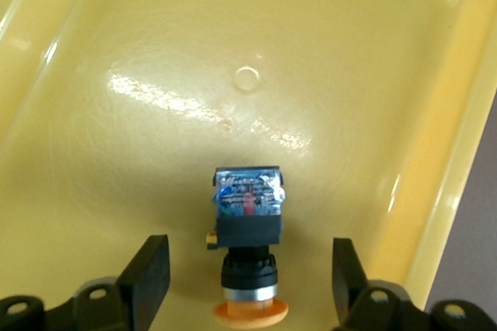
fingertip distance (the orange-capped button at (246, 246)) (meters) = 0.036
